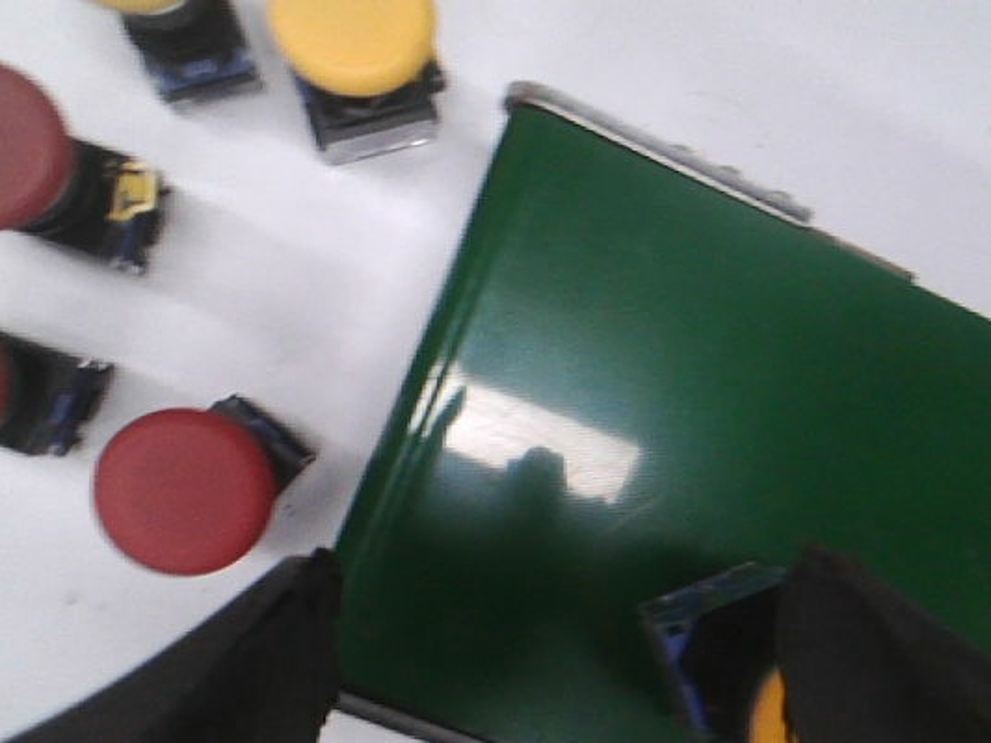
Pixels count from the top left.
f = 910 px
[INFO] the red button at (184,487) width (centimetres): 4
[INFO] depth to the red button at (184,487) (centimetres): 20
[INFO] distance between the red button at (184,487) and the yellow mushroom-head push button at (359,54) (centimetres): 11
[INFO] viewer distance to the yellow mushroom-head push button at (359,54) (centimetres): 21
